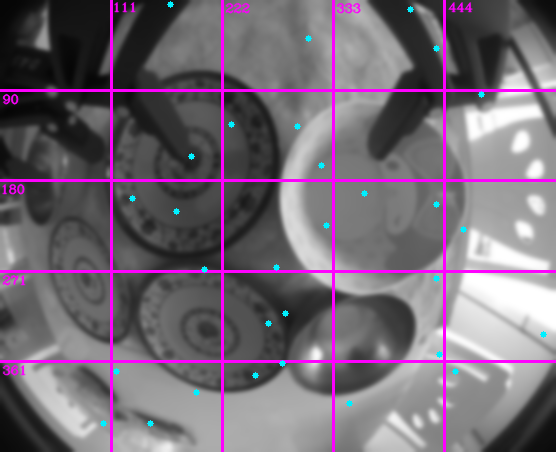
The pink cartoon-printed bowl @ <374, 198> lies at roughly 18.6cm from the camera.
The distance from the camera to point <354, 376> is 16.7cm.
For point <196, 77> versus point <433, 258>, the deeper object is point <196, 77>.
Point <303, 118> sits 18.0cm from the camera.
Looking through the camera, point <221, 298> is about 19.5cm away.
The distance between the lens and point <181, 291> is 19.2cm.
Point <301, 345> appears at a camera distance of 18.1cm.
